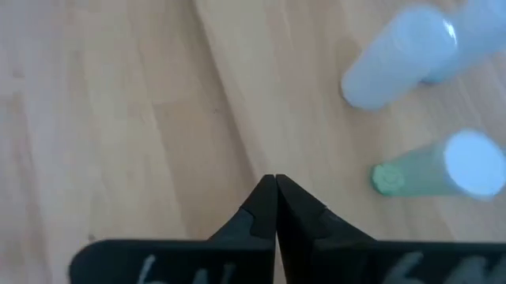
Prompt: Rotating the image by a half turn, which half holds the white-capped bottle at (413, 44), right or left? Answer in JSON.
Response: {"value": "left"}

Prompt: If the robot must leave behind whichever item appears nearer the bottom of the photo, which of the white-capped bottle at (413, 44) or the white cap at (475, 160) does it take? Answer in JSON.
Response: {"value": "the white-capped bottle"}

